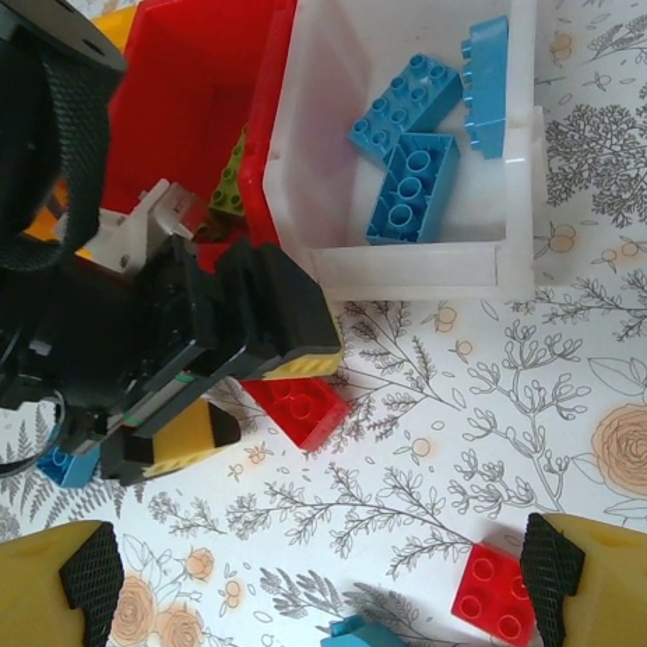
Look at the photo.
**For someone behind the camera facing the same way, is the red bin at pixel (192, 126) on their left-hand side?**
yes

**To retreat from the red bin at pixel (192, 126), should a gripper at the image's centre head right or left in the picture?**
right

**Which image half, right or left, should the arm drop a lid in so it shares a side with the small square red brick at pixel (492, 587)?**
right

